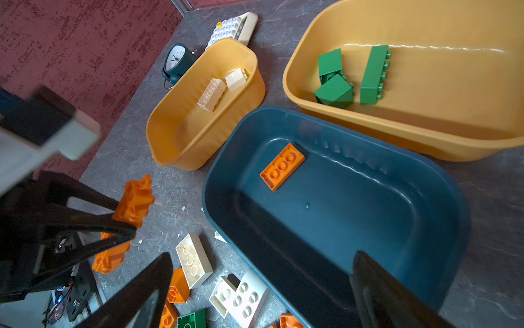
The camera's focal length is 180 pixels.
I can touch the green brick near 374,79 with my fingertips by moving one hundred forty-two millimetres right, seventy-one millimetres up and one hundred eighty-five millimetres forward.
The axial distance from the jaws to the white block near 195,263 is one hundred fifteen millimetres.
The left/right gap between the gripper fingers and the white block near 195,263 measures ninety-four millimetres left.
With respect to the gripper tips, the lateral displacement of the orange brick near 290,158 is forty-four millimetres right.
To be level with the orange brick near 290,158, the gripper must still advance one hundred seventy-nine millimetres.
